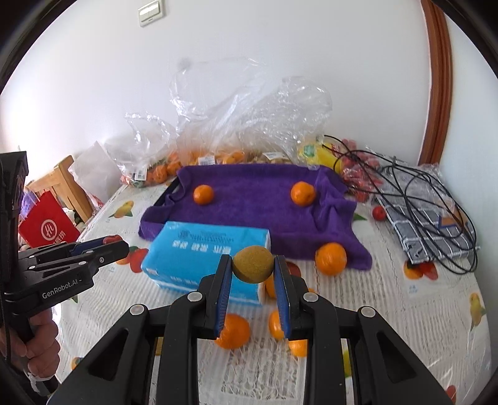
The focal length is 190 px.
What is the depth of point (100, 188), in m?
0.51
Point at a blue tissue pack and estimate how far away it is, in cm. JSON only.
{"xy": [185, 252], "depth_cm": 21.6}
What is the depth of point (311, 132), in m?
0.36
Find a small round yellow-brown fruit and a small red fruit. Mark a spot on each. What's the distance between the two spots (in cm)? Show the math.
Small round yellow-brown fruit: pixel (253, 263), depth ≈ 11.0 cm
Small red fruit: pixel (377, 212), depth ≈ 29.2 cm
Difference across the image ≈ 22.5 cm
Depth difference = 29.2 - 11.0 = 18.2 cm
Straight-line distance = √(difference across the image² + depth difference²) = √(22.5² + 18.2²) = 28.9 cm
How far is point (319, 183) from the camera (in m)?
0.34
